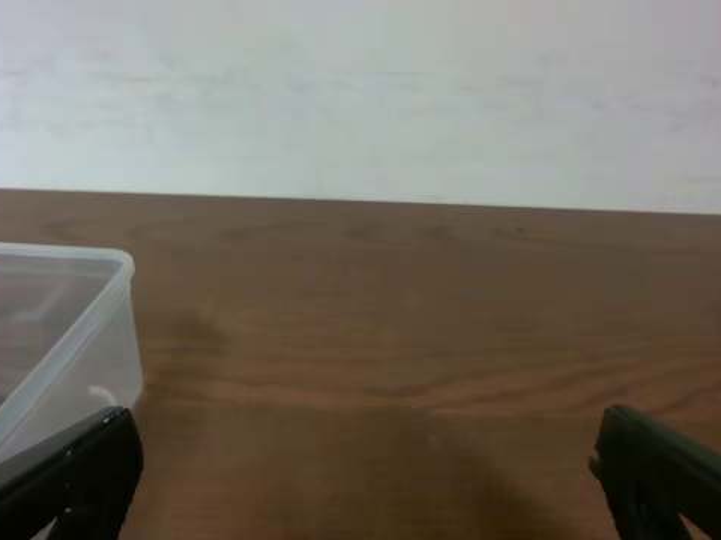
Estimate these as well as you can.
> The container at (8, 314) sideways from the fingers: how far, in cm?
left 24.7 cm
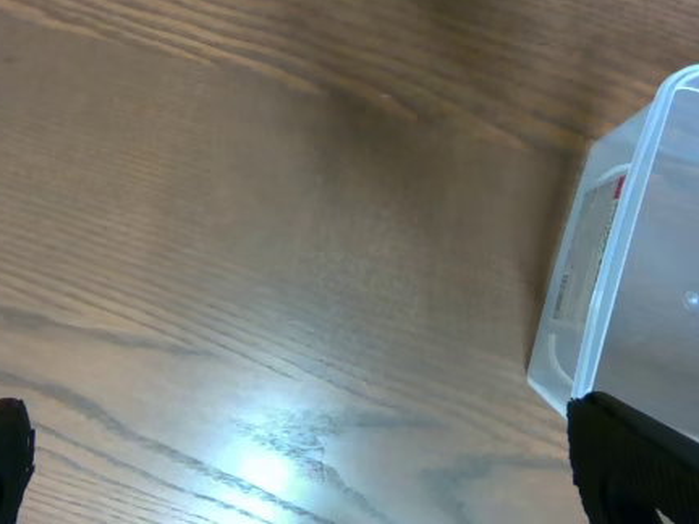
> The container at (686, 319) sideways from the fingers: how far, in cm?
right 22.8 cm
